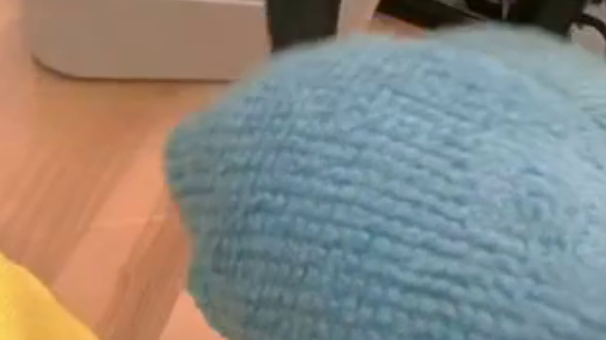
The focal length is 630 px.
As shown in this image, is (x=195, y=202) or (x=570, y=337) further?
(x=195, y=202)

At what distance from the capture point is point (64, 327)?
197 millimetres

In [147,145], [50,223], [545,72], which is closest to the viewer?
[545,72]

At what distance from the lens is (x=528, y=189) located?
6.5 cm

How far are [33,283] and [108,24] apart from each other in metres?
0.166

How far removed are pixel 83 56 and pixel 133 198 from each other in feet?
0.279

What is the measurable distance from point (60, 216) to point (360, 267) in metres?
0.244

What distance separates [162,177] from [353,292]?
25.8cm

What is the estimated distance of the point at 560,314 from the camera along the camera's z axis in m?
0.059

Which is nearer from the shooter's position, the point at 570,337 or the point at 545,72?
the point at 570,337

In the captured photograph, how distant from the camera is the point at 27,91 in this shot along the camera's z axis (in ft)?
1.104

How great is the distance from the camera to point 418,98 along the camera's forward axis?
0.240ft

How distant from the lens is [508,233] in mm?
63

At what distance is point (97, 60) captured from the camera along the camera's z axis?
34.3 cm

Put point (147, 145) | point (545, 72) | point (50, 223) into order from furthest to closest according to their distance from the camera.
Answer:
point (147, 145), point (50, 223), point (545, 72)

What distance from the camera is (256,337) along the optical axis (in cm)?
7.2

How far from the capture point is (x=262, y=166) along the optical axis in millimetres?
76

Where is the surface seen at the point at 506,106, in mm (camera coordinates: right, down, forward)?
(24, -8, 72)

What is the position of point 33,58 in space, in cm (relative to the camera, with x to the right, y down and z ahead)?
(-13.3, -5.6, 35.5)

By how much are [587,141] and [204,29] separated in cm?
29.6

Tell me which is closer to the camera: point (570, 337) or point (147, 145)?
point (570, 337)

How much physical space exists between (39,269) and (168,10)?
0.458 feet

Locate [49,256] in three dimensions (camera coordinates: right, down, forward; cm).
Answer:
(-9.9, 3.5, 27.1)
